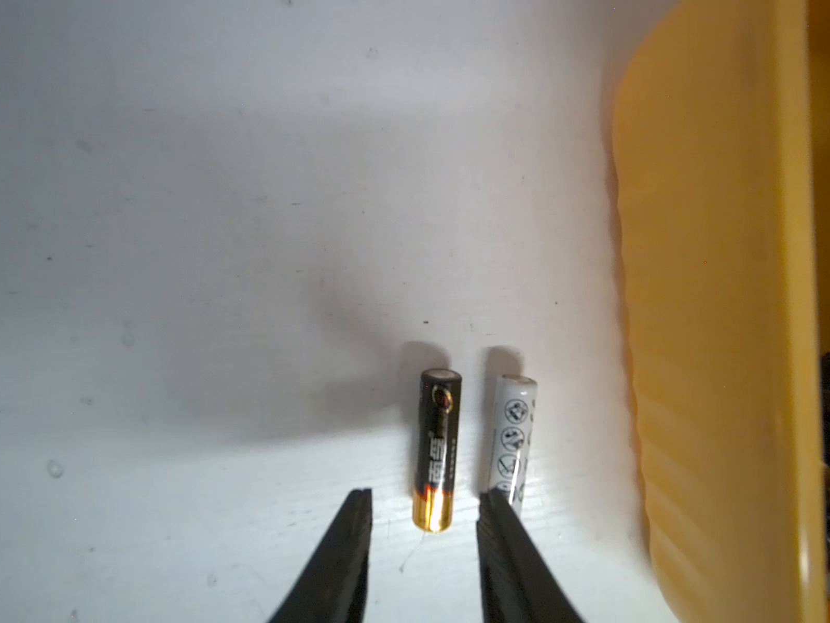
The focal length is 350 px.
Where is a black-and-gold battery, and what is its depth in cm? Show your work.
Pixel: (435, 459)
Edge pixels: (431, 532), (442, 369)
Size in pixels = sqrt((442 - 431)^2 + (532 - 369)^2) = 163 px
Physical size ≈ 5.2 cm
Distance from the camera = focal length * physical size / size in pixels = 350 * 5.2 / 163 = 11.2 cm
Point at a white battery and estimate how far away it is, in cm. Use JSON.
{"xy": [513, 431], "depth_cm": 11.7}
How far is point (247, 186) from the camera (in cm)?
11.0
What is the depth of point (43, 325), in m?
0.107
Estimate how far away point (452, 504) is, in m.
0.120
